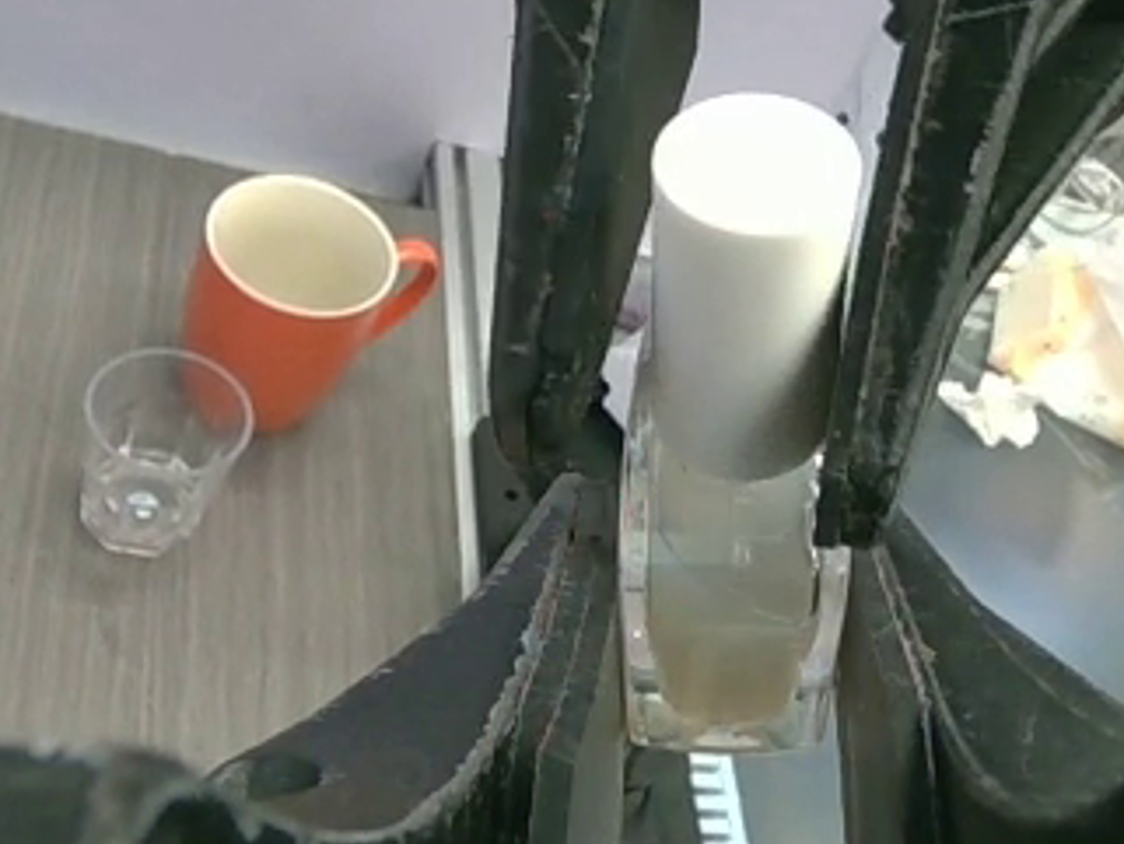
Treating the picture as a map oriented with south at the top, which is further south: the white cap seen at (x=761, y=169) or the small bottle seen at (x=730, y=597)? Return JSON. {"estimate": "the white cap"}
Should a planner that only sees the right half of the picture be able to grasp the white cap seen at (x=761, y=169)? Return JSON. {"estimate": "yes"}
